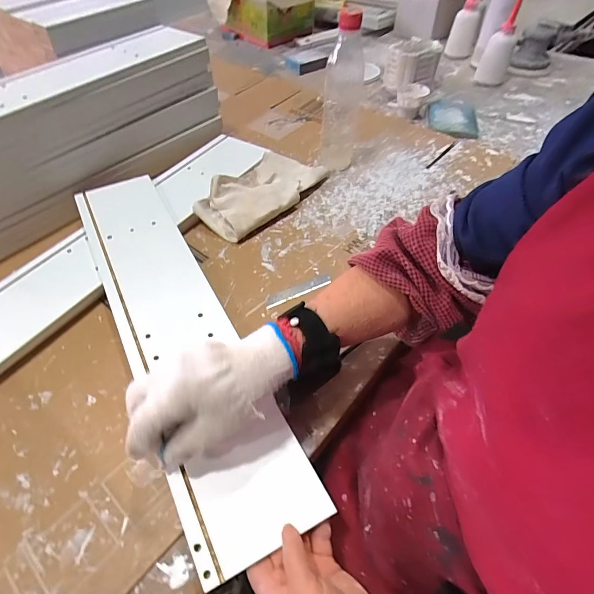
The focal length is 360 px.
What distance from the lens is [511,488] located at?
172mm

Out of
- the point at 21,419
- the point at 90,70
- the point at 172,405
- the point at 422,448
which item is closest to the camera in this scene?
the point at 172,405

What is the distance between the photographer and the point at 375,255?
0.315m

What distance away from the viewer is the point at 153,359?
382 mm

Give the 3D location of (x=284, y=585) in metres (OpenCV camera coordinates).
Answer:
(-0.010, 0.219, 0.265)

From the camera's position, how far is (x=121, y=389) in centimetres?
39.1

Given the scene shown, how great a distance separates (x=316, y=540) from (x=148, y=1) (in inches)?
84.65

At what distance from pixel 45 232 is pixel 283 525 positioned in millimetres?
545

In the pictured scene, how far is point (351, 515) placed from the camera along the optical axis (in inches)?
14.62

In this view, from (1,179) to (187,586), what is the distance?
0.543 m

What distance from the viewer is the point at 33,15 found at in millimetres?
1448

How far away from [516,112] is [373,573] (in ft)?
2.966

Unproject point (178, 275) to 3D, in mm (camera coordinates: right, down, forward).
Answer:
(-157, -27, 469)

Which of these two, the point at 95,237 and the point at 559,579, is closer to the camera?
the point at 559,579

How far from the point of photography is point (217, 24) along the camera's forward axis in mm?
1146

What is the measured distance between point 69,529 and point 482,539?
0.332m

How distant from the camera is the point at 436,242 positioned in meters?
0.301

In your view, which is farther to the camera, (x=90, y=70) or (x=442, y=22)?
(x=442, y=22)

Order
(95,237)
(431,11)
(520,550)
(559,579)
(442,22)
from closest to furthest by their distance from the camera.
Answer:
(559,579), (520,550), (95,237), (442,22), (431,11)

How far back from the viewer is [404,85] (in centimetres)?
83.1

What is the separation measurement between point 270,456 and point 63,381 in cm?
25.8

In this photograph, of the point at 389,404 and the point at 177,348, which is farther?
the point at 389,404

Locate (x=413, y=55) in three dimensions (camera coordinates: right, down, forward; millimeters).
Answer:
(242, -509, 829)
